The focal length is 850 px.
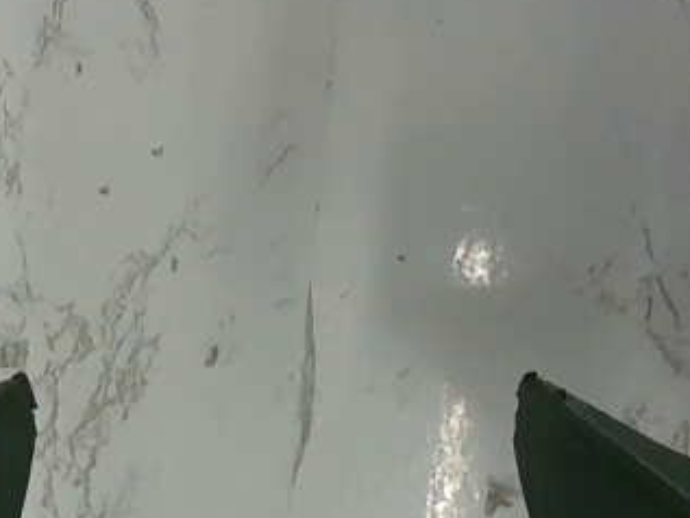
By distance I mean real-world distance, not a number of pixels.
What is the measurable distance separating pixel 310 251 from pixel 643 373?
0.08 m

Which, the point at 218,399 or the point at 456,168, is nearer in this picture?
the point at 456,168

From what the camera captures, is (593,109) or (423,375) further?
(423,375)

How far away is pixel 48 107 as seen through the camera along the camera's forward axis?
0.836 ft

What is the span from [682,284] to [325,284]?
0.08 metres

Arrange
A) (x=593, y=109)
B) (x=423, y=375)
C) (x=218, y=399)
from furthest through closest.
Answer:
(x=218, y=399) > (x=423, y=375) > (x=593, y=109)

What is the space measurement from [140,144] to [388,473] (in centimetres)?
11.3

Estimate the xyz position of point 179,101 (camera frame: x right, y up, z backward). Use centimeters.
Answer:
(-4.5, 4.3, -23.2)

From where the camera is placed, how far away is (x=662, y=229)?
0.18 meters

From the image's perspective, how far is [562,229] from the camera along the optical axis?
7.35 inches

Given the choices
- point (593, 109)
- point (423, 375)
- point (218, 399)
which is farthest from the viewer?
point (218, 399)

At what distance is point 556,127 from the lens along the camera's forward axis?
186 millimetres

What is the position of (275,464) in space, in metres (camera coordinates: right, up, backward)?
(-0.019, -0.055, -0.225)

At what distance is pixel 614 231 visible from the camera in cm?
18.2

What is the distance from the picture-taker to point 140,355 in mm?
244

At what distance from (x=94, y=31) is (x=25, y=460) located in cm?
14.7

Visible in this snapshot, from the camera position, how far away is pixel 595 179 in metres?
0.18

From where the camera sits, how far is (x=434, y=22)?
197 mm

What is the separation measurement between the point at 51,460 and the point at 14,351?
0.04 meters

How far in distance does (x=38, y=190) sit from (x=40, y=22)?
5.1cm

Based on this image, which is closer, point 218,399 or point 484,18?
point 484,18

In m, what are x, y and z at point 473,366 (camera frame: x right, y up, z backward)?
(0.029, -0.025, -0.198)

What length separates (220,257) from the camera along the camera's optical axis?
0.23 metres
